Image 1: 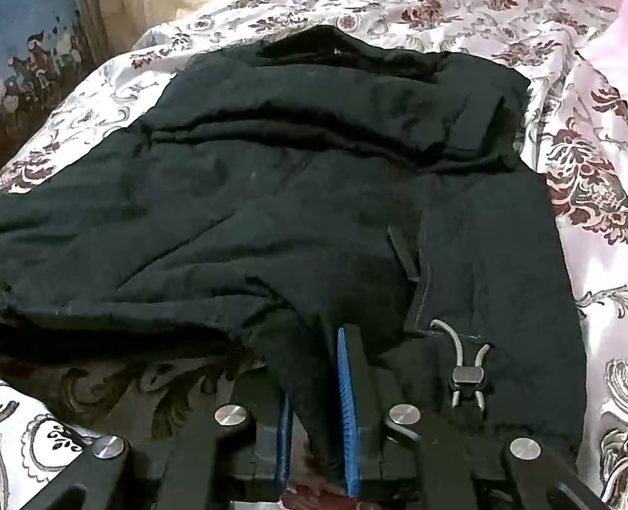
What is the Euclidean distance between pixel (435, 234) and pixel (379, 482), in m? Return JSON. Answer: {"estimate_m": 0.217}
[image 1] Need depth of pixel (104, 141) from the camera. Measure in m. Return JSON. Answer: {"estimate_m": 0.440}
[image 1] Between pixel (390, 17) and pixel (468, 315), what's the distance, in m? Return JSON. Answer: {"estimate_m": 0.814}
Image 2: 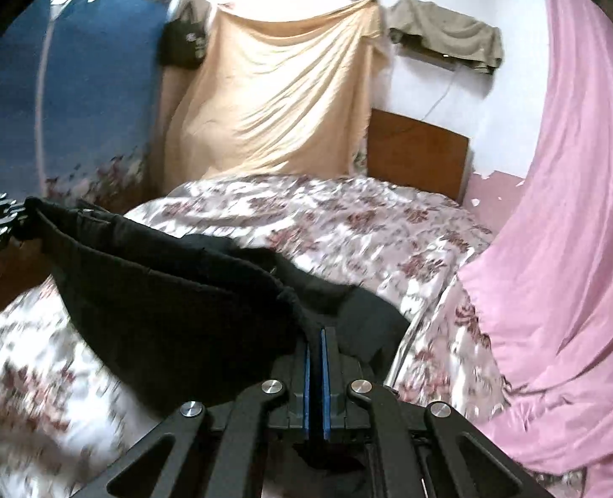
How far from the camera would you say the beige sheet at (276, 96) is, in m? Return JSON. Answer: {"estimate_m": 1.326}
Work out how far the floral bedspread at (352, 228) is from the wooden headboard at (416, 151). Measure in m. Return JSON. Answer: {"estimate_m": 1.024}
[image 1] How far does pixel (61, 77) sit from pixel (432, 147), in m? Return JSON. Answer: {"estimate_m": 1.251}
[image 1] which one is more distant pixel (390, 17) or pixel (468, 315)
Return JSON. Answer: {"estimate": "pixel (390, 17)"}
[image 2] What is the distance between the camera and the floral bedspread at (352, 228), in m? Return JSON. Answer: {"estimate_m": 0.883}
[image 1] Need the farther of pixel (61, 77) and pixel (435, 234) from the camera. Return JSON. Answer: {"estimate": "pixel (61, 77)"}
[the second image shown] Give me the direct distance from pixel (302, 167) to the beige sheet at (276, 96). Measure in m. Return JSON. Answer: {"estimate_m": 0.467}
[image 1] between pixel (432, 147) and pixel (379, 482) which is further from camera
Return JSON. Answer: {"estimate": "pixel (432, 147)"}
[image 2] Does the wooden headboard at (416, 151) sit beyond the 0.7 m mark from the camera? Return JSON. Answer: {"estimate": true}
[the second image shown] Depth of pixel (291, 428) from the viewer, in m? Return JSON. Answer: {"estimate_m": 0.061}
